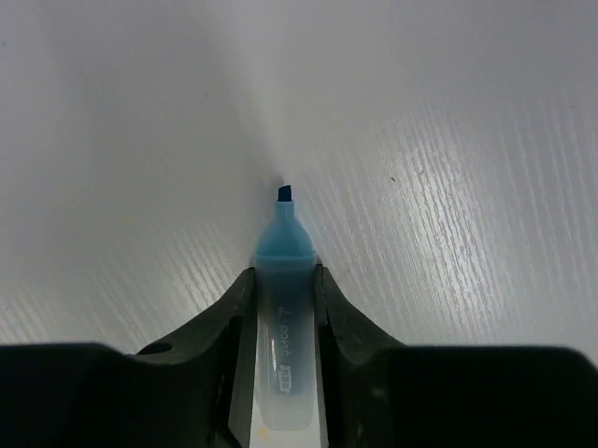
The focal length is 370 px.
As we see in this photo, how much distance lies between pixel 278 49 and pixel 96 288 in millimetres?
121

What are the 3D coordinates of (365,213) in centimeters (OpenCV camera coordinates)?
(2.5, -0.5, 14.4)

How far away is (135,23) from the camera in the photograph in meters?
0.13

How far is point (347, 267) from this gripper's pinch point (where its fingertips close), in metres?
0.02

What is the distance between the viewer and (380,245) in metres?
0.15

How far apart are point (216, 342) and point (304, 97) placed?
0.307 feet

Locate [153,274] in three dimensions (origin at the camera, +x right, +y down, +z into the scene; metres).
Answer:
(-0.061, 0.020, 0.152)

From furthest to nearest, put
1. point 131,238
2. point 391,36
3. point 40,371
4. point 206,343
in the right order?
point 131,238 → point 391,36 → point 206,343 → point 40,371

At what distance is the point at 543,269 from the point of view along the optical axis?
0.15m

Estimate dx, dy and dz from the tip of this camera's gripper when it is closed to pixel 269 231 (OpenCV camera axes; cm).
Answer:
(-0.7, -1.7, -0.5)

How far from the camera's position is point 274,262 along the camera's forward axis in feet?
0.44

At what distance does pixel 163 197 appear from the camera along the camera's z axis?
14.4 centimetres

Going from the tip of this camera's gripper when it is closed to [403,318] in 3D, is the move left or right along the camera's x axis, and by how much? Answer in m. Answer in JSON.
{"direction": "right", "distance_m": 0.048}

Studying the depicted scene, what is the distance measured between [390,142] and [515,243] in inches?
2.55

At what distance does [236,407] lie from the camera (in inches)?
3.49

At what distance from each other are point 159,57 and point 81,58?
0.03 metres

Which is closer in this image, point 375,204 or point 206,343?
point 206,343

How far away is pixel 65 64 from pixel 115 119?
25 mm

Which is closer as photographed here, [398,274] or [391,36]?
[391,36]

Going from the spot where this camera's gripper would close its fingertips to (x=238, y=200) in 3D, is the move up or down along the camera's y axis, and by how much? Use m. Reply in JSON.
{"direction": "up", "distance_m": 0.030}

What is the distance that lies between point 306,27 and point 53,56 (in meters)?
0.09

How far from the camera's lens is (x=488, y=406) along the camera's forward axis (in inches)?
1.20

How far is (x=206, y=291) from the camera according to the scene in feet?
0.50

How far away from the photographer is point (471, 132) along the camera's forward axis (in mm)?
135

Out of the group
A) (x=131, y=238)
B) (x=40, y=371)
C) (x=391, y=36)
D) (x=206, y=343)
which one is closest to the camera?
(x=40, y=371)

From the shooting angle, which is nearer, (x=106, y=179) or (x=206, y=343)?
(x=206, y=343)

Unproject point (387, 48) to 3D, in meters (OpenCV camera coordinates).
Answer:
(0.030, -0.063, 0.129)
